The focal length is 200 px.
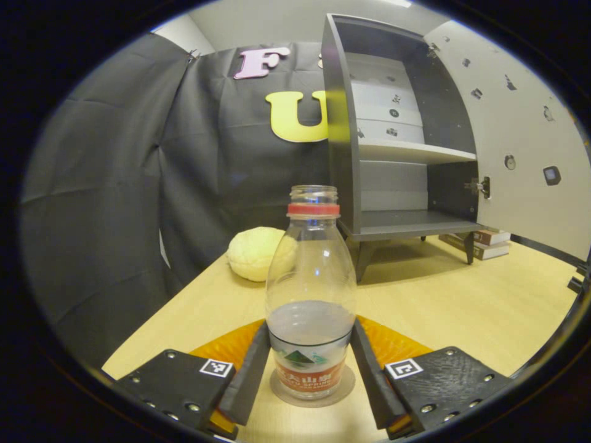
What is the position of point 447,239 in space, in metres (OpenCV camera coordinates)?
(0.601, 0.078, 0.612)

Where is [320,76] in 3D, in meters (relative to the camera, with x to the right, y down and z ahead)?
(0.104, -0.818, 0.718)

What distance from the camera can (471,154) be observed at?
331 mm

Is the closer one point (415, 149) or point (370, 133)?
point (415, 149)

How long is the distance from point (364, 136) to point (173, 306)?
0.82 metres

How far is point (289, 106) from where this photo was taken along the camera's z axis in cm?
73.8

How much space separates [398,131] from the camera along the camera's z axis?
0.61m

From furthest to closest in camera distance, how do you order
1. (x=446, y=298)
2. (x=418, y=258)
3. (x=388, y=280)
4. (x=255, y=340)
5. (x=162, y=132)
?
(x=162, y=132) → (x=418, y=258) → (x=388, y=280) → (x=446, y=298) → (x=255, y=340)

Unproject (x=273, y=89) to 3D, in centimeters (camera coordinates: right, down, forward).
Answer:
(-11.7, -70.3, 72.7)

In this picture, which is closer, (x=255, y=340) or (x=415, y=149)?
(x=255, y=340)

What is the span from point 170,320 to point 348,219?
18.53 inches

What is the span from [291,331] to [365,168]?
626 millimetres

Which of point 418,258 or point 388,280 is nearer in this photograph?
point 388,280

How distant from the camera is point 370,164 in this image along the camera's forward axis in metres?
0.61

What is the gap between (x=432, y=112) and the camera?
1.606 feet

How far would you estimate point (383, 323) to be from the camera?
285 mm

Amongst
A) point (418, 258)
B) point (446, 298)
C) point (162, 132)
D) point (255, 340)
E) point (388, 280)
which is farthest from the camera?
point (162, 132)

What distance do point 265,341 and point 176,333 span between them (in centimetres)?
29.5

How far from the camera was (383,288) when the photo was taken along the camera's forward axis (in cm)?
40.6

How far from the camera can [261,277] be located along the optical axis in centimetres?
46.6

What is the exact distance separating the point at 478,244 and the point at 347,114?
0.60 m

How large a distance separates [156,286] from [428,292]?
981mm

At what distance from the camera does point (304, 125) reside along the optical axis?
74.7cm
